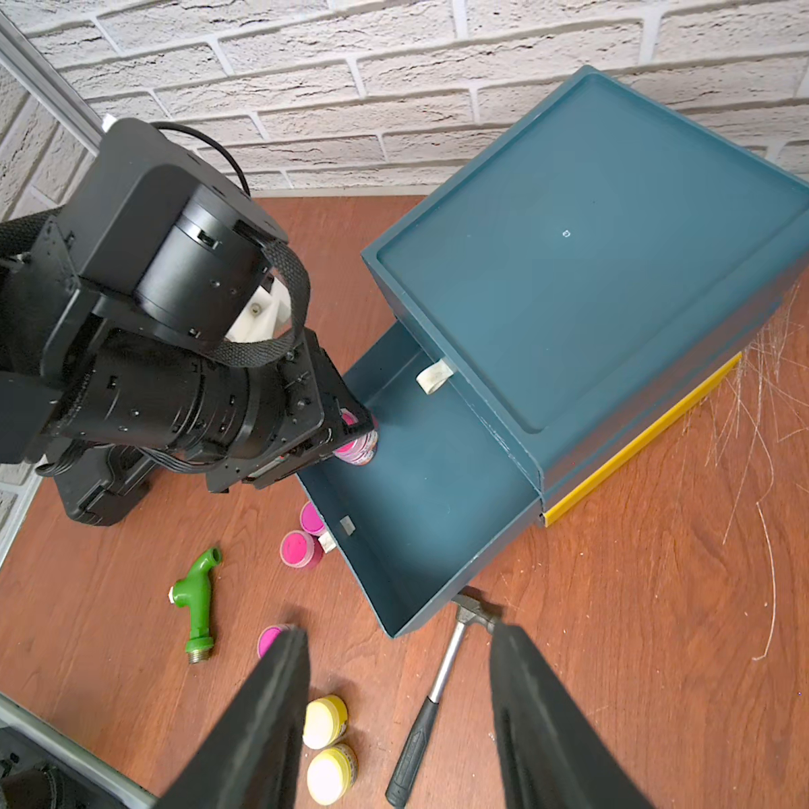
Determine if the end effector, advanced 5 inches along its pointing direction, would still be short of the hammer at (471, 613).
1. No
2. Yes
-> 2
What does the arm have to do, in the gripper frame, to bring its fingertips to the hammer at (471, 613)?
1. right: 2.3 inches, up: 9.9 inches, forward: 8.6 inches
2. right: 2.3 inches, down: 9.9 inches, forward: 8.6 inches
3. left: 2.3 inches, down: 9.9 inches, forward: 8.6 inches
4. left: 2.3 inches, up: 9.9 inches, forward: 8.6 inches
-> 2
